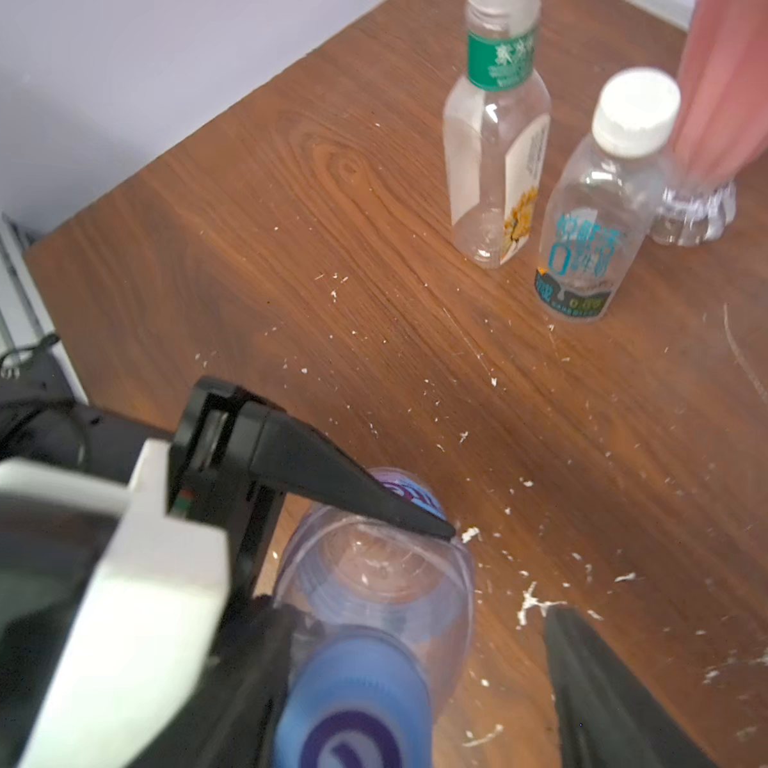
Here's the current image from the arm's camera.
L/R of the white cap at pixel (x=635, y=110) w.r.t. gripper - right
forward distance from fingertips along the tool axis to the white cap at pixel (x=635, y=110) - 20.7 centimetres
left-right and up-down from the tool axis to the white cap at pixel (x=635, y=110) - right: 12.3 centimetres, up: 10.9 centimetres
